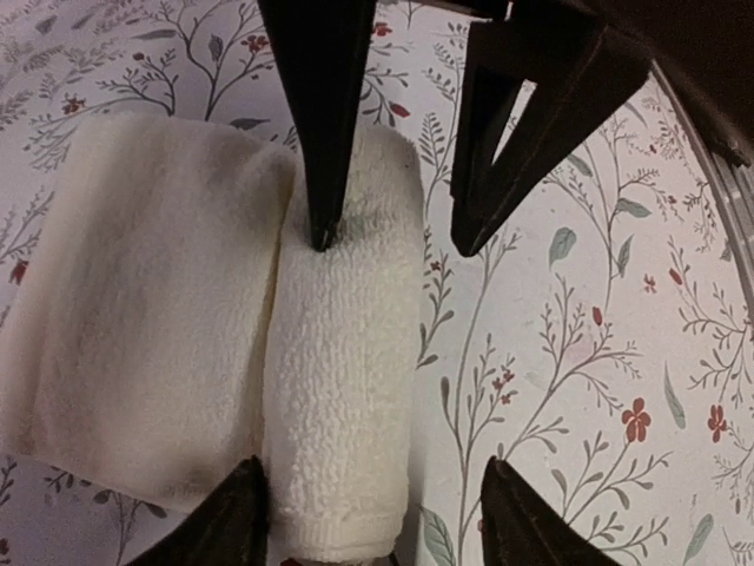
Distance of the cream-white towel located at (x=344, y=336) from the gripper fingertips? No need to be exact. Reply in plain English.

It measures 4 centimeters.

